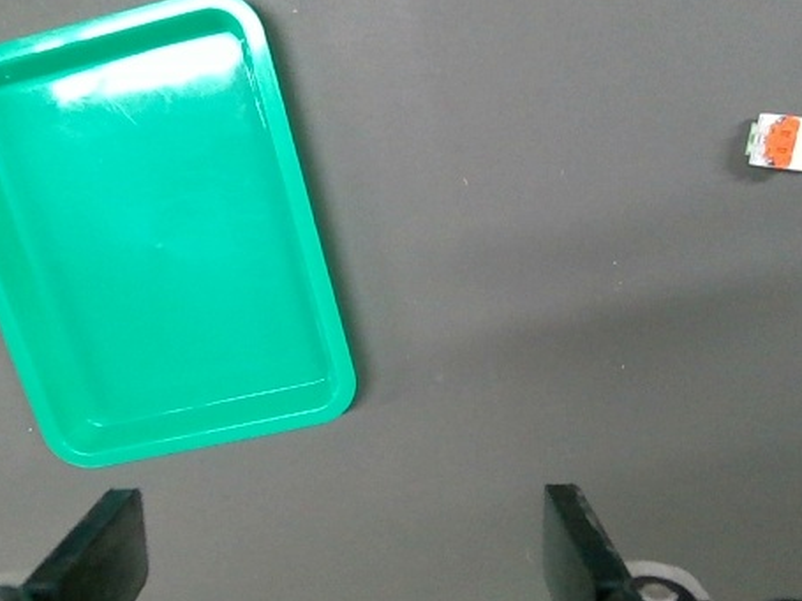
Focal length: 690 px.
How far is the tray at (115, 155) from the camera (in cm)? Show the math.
True size ≈ 33.3 cm
Edges: (79, 25), (190, 448)
Size in the image = √((190 - 79)² + (448 - 25)²) = 437 px
Depth = focal length · true size / size in the image = 690 · 33.3 / 437 = 52.6 cm
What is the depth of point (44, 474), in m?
0.60
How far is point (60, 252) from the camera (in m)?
0.55
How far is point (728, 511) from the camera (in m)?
0.58
